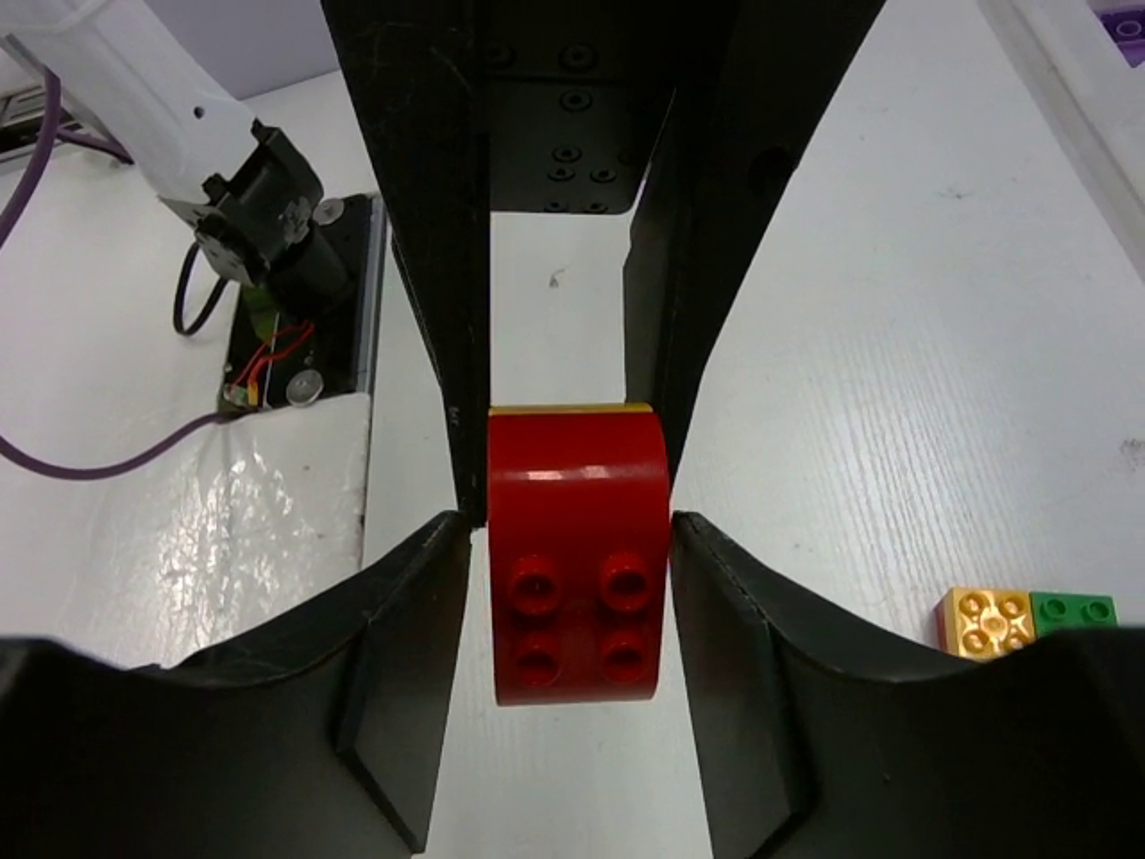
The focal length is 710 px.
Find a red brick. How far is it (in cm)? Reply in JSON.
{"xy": [576, 573], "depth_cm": 12.5}
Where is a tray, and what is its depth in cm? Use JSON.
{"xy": [1095, 110], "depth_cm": 42.4}
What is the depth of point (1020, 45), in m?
0.495
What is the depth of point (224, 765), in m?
0.052
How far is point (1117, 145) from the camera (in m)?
0.411
